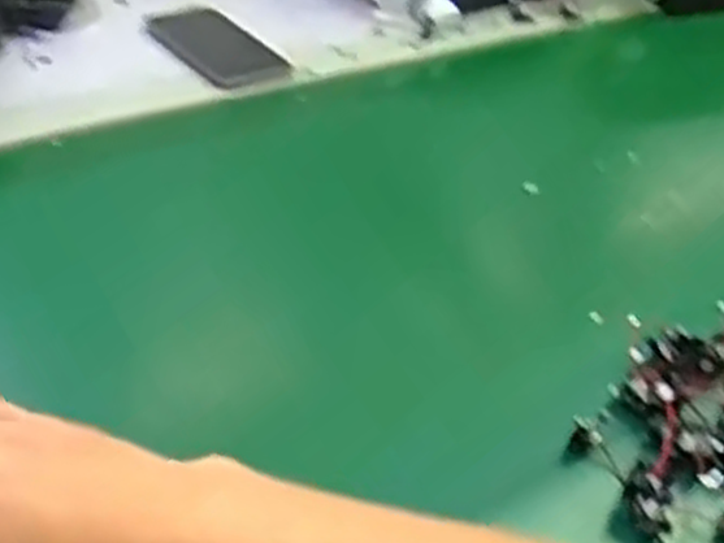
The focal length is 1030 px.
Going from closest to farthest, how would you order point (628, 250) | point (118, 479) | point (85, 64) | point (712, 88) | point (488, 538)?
point (488, 538) → point (118, 479) → point (85, 64) → point (628, 250) → point (712, 88)

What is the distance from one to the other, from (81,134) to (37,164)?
0.04m

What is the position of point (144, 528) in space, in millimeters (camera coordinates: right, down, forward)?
(-80, 94, 377)

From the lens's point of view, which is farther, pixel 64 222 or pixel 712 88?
pixel 712 88

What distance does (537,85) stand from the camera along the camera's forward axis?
1069mm

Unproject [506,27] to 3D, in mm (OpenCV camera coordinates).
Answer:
(149, -253, 1070)

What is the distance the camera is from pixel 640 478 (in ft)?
1.75

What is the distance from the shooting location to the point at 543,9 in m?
1.09

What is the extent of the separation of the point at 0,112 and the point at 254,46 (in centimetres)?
23.6

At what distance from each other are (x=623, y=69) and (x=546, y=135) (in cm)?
11.1

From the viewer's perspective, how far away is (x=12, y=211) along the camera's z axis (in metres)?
0.82

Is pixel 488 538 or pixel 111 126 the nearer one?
pixel 488 538

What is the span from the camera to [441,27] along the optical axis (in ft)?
3.40

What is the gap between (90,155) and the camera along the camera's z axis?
821 millimetres

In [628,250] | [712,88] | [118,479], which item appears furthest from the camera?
[712,88]

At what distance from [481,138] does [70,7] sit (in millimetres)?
429

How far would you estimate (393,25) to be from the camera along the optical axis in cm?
103.7

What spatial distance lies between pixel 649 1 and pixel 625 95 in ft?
0.38

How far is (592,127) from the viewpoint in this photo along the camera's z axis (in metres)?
1.11

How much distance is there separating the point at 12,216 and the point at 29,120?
0.276 feet

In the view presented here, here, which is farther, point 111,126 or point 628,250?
point 628,250

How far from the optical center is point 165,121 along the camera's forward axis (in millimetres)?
839

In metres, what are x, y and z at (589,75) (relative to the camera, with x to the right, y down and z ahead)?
(0.237, -0.205, 1.087)
